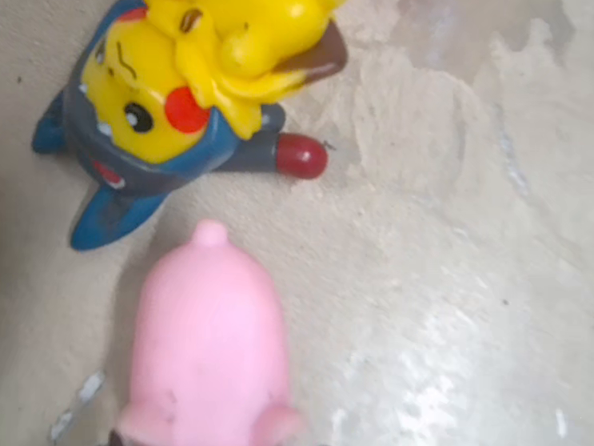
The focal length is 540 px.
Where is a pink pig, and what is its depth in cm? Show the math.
Position in the image: (209, 418)
Edges: (133, 354), (289, 383)
Size in pixels = √((289 − 133)² + (383 − 354)²) = 159 px
Actual size ≈ 2.9 cm
Depth = focal length × actual size / size in pixels = 540 × 2.9 / 159 = 9.8 cm
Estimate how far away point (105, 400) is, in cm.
11.6
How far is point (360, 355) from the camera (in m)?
0.120
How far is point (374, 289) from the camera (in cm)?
12.4
